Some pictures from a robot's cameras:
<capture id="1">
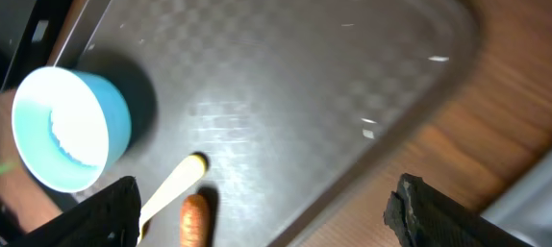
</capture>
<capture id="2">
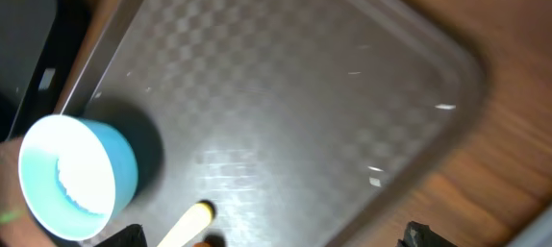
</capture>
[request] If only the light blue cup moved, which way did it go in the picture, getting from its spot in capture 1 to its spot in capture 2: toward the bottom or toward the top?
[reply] toward the bottom
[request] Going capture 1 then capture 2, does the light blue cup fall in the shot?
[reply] yes
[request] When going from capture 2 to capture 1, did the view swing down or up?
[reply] down
